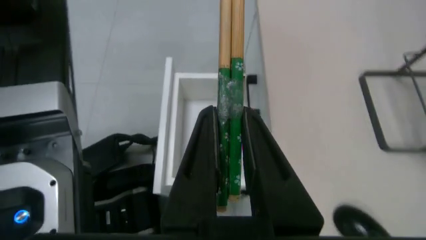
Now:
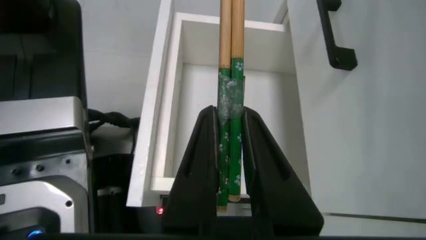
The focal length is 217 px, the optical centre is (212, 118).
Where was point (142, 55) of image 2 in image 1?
[156, 83]
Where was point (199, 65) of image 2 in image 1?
[195, 100]
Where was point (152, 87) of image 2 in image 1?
[162, 128]
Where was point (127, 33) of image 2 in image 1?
[142, 65]
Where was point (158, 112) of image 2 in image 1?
[166, 141]
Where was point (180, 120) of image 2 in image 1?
[183, 140]
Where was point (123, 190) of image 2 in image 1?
[147, 188]
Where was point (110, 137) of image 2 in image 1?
[137, 152]
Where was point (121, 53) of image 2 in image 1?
[139, 82]
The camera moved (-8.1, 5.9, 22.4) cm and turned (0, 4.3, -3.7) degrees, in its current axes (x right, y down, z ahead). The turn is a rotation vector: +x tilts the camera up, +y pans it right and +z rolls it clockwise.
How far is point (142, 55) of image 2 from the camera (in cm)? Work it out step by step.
Match in image 1: (156, 83)
Lens distortion: small
With the camera's turn undone = (156, 83) rotated by (0, -4.3, 3.7) degrees = (141, 78)
Parallax in y = 78 - 55 = 23 px
Pixels from centre = 78 - 118 = -40 px
Depth = (focal length * move down - pixels from centre * move ahead) / parallax = (217 * 5.9 - (-40) * 22.4) / 23 = (1280.3 - (-896)) / 23 = 2176.3 / 23 = 94.6 cm
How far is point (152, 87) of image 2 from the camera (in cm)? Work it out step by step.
Match in image 1: (162, 128)
Lens distortion: small
With the camera's turn undone = (162, 128) rotated by (0, -4.3, 3.7) degrees = (144, 124)
Parallax in y = 124 - 87 = 37 px
Pixels from centre = 124 - 118 = 6 px
Depth = (focal length * move down - pixels from centre * move ahead) / parallax = (217 * 5.9 - 6 * 22.4) / 37 = (1280.3 - 134.4) / 37 = 1145.9 / 37 = 31.0 cm
